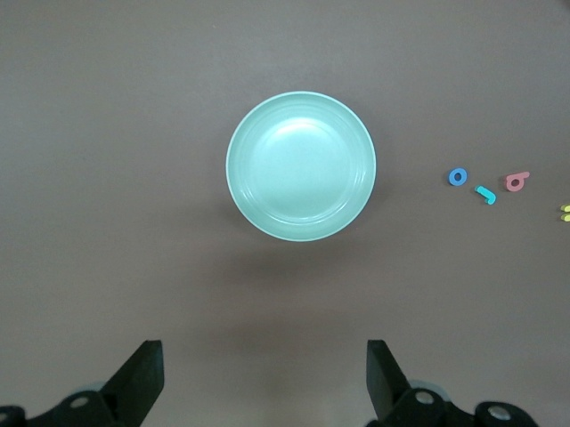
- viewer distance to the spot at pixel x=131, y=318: 21.0 in
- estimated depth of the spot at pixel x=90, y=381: 22.1 in
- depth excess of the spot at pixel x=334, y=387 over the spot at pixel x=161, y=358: 16.2 in
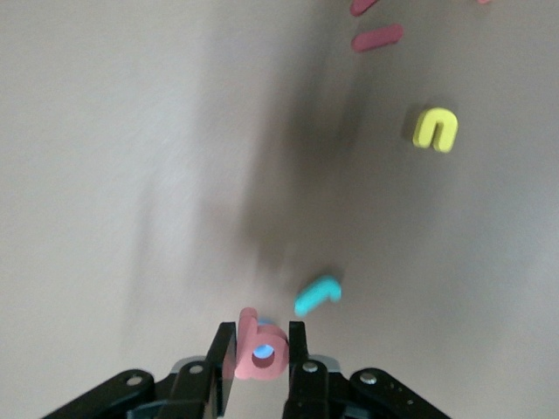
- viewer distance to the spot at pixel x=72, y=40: 7.1 in
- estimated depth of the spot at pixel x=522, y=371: 10.4 in
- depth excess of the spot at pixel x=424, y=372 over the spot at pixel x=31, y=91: 2.8 in
